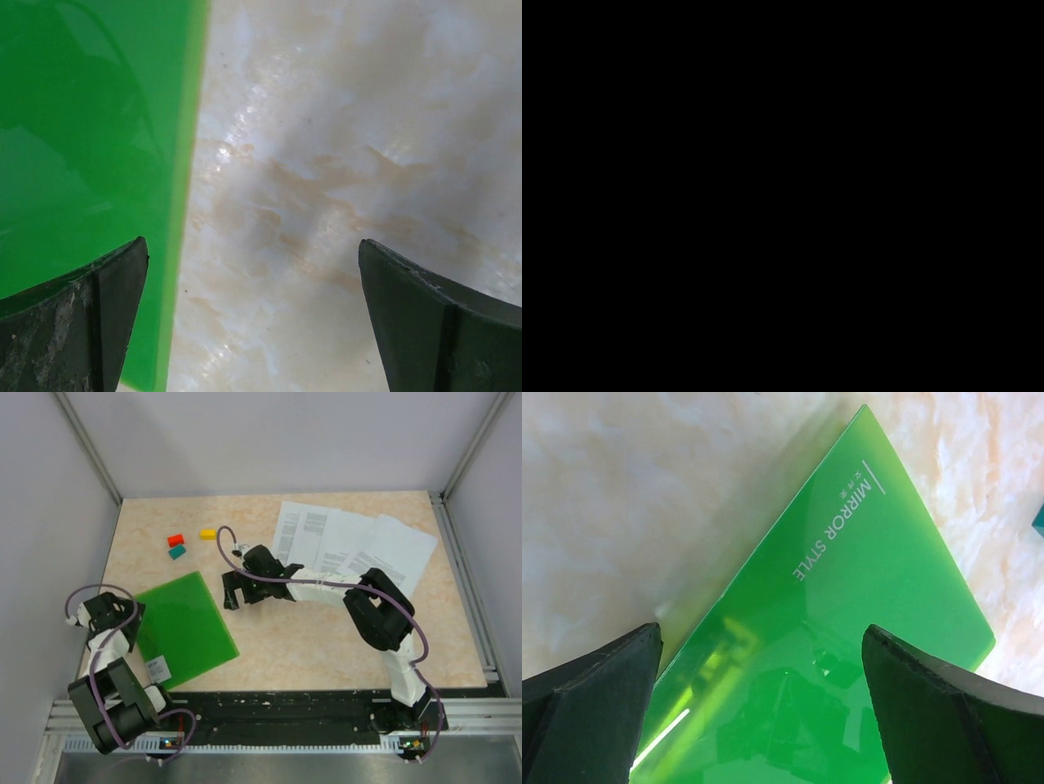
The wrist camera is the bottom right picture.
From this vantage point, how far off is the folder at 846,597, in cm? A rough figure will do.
approximately 20 cm
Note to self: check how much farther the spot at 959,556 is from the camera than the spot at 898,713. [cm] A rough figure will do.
approximately 13 cm
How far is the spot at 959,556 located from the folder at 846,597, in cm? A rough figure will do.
approximately 10 cm
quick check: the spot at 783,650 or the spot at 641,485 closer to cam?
the spot at 641,485
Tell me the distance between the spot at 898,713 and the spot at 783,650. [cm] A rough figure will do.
approximately 8 cm
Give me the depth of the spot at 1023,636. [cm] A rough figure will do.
approximately 33 cm
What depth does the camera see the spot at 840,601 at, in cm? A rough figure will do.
approximately 20 cm
